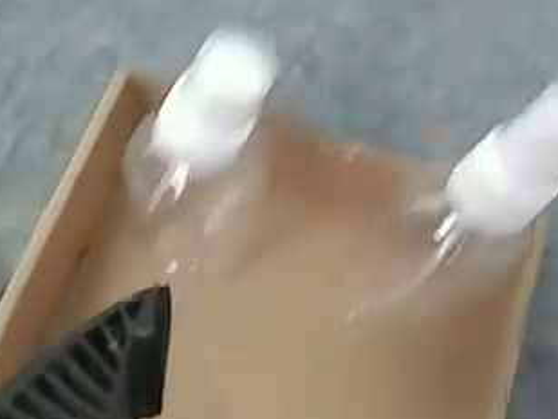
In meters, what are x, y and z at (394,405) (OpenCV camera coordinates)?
(0.047, 0.079, 0.335)

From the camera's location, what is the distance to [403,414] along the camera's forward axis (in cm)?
33.4

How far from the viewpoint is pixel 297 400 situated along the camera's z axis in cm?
33.3

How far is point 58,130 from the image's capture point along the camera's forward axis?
1.213 ft

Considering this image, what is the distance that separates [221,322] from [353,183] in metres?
0.081

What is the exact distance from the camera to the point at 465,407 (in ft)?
1.100

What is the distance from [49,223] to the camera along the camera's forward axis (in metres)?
0.298

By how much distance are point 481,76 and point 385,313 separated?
0.139m

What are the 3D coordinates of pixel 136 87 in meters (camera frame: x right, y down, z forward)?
(-0.060, -0.052, 0.341)

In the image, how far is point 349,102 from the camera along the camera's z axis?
398 millimetres

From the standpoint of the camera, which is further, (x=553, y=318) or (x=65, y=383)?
(x=553, y=318)

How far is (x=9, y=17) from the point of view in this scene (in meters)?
0.388

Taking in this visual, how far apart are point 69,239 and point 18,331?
42mm

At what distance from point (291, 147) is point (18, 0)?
160mm

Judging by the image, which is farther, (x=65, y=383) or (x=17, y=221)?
(x=17, y=221)

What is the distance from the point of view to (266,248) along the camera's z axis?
1.159 feet

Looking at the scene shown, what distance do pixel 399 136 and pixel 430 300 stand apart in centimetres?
8.7

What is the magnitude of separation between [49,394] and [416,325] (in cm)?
25.3

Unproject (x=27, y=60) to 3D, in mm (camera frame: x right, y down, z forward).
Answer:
(-119, -71, 381)

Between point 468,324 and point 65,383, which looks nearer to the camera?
point 65,383

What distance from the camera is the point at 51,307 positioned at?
1.072 feet
